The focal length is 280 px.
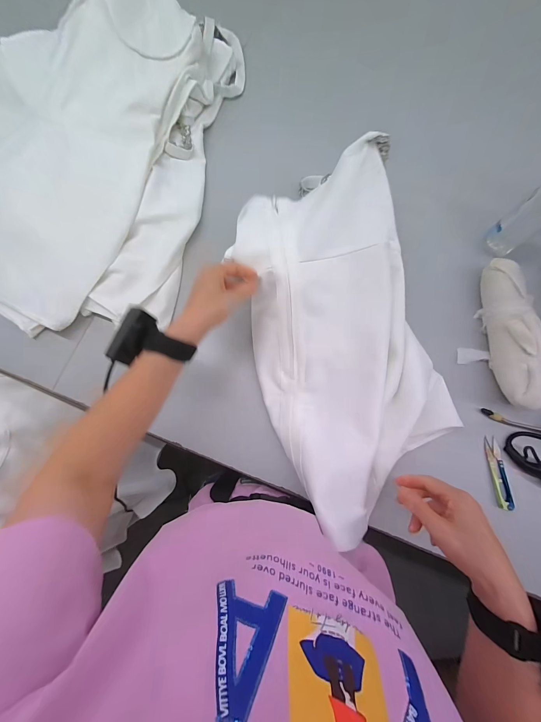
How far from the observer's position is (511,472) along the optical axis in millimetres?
435

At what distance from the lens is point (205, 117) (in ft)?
1.836

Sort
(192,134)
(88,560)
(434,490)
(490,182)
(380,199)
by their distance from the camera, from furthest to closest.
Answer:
(490,182) → (192,134) → (380,199) → (434,490) → (88,560)

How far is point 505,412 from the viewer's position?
44.1cm

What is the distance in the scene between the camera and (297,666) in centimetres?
16.5

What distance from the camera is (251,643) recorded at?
0.557ft

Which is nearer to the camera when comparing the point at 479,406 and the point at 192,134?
the point at 479,406

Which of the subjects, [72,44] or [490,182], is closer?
[72,44]

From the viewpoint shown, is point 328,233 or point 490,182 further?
point 490,182

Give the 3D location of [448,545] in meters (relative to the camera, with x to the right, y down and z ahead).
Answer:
(0.186, 0.193, 0.288)

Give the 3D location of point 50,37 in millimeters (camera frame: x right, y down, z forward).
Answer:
(-395, -580, 494)

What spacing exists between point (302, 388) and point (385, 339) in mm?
143

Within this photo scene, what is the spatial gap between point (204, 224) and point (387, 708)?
0.624m

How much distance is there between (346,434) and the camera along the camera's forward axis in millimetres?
392

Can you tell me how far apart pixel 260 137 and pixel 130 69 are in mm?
256

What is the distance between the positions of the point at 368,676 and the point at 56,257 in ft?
2.148

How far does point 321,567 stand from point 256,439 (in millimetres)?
245

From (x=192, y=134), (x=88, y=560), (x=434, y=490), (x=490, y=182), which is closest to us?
(x=88, y=560)

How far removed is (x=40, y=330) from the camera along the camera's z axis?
476mm

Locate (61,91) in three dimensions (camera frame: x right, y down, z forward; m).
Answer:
(-0.366, -0.472, 0.483)

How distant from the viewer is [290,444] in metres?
0.412

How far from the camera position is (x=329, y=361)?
0.421 metres

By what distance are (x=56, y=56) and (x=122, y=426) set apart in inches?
26.61
